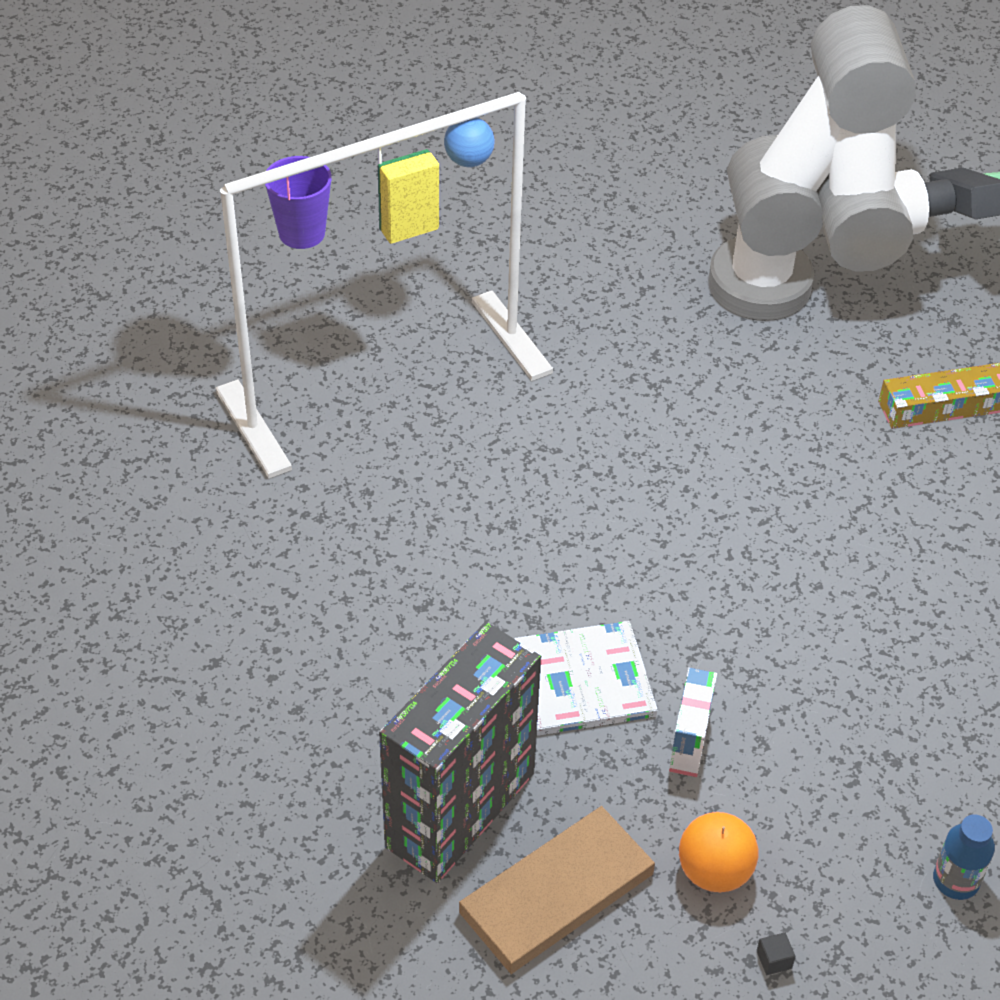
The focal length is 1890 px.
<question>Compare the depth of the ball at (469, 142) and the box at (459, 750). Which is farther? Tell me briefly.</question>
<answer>The ball.</answer>
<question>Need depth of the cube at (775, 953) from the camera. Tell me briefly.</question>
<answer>Roughly 1.81 m from the viewpoint.</answer>
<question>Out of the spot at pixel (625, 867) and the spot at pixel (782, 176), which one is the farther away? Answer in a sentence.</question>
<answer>The more distant is the spot at pixel (782, 176).</answer>
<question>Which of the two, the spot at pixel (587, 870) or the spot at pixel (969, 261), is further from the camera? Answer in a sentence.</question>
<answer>The farther one is the spot at pixel (969, 261).</answer>
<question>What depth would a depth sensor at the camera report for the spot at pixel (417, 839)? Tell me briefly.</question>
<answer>Roughly 1.85 m.</answer>
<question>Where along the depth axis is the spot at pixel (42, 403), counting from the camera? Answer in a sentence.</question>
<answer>It's 2.30 m away.</answer>
